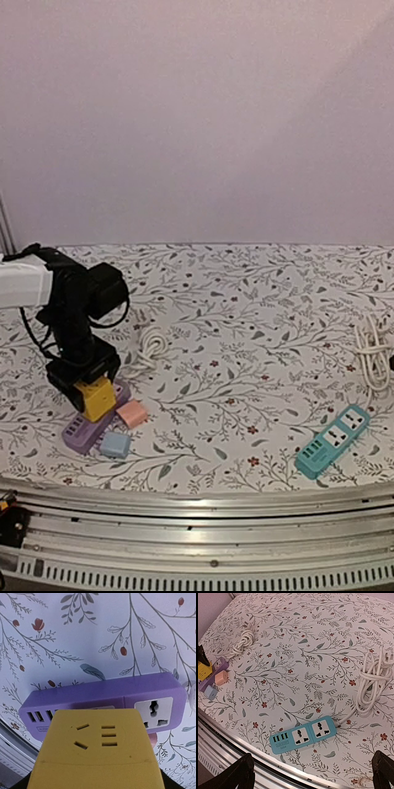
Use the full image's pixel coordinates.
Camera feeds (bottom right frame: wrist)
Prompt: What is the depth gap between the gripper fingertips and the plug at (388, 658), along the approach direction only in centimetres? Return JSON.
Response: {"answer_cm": 25.6}

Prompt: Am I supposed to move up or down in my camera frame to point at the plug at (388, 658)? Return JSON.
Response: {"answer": "up"}

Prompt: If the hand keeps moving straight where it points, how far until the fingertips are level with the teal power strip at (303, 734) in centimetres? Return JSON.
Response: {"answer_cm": 17.1}

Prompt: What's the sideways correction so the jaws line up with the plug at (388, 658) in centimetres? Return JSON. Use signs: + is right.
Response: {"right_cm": 19.9}

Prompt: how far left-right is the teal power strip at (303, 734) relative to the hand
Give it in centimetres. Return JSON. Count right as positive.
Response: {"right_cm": -1.7}

